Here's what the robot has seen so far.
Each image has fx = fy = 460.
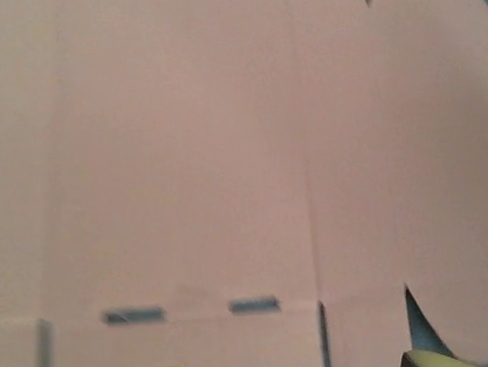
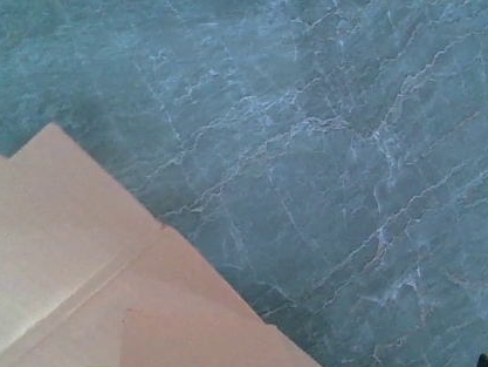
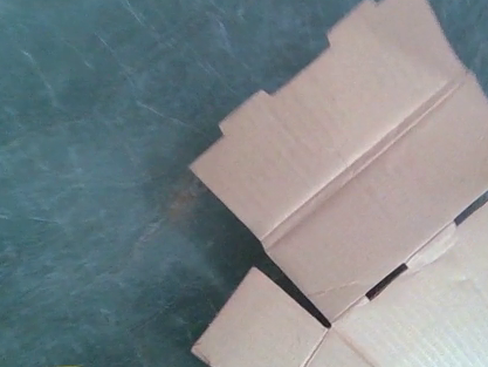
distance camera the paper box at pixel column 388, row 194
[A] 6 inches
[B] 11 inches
[A]
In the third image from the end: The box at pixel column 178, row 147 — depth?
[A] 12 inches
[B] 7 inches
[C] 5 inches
[B]
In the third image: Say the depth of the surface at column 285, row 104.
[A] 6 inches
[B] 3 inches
[A]
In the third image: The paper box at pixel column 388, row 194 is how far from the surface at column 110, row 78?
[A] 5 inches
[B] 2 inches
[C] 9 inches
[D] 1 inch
[A]
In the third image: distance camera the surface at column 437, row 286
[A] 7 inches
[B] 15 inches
[A]
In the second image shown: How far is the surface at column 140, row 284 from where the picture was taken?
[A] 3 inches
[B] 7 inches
[B]
